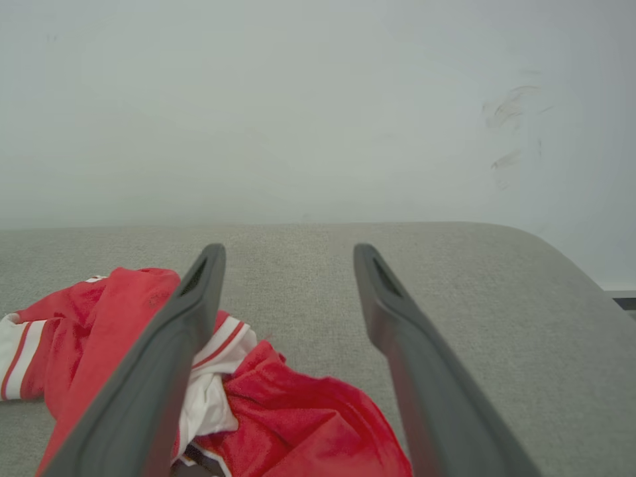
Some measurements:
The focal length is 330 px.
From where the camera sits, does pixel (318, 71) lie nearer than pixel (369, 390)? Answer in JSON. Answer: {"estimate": false}
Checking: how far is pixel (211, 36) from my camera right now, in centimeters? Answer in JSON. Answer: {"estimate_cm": 47.4}
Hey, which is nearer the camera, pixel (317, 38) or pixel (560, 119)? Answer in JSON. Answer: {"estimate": "pixel (317, 38)"}
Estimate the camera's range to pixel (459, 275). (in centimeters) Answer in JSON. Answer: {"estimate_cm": 35.4}
